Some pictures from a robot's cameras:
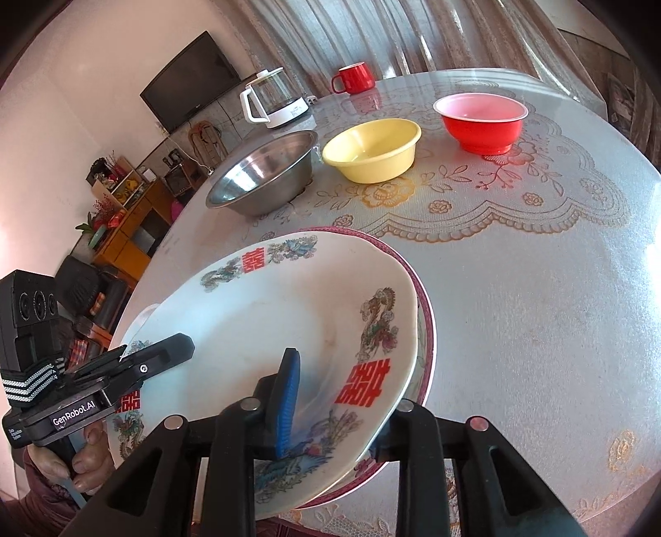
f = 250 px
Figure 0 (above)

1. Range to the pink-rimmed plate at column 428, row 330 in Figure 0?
4.5 inches
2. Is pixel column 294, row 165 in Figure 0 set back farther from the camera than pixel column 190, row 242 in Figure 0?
no
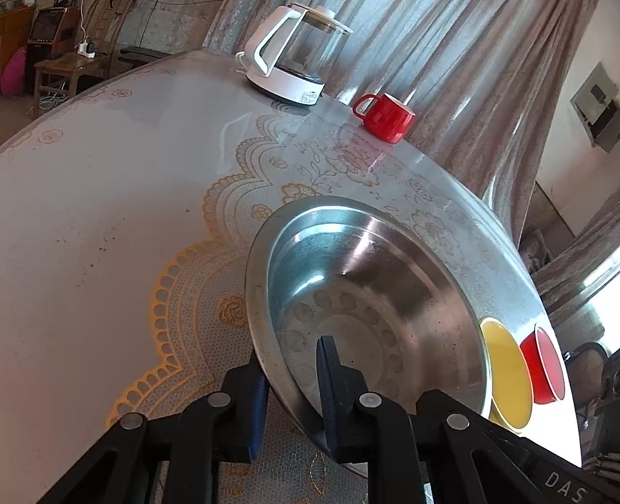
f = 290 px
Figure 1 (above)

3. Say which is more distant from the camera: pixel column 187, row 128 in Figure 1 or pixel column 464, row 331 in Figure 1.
pixel column 187, row 128 in Figure 1
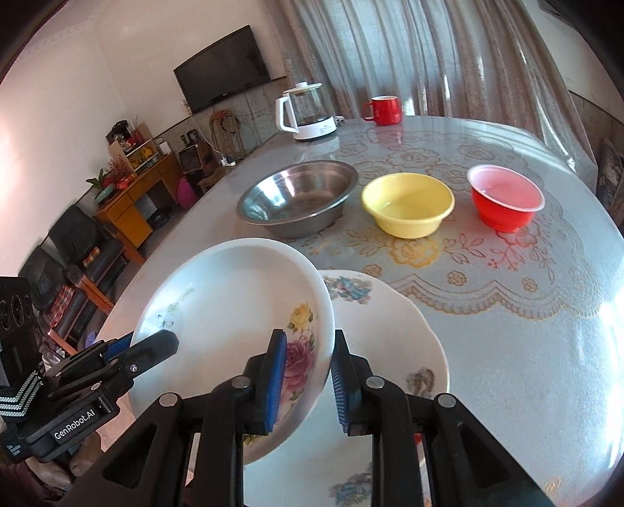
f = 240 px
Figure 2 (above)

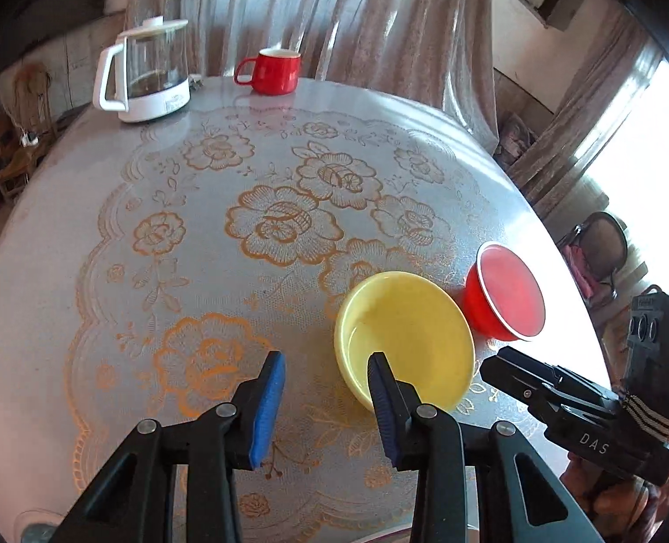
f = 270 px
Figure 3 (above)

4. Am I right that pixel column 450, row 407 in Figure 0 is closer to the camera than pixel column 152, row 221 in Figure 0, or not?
yes
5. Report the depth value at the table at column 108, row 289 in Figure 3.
6.9 inches
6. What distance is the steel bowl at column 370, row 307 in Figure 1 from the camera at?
7.9 inches
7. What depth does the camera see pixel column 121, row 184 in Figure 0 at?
84.8 inches
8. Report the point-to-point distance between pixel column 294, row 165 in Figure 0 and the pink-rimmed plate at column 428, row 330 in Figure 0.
8.7 inches
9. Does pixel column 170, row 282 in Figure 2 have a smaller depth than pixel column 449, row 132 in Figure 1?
yes
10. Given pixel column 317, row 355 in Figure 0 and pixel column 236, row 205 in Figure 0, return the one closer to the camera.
pixel column 317, row 355 in Figure 0
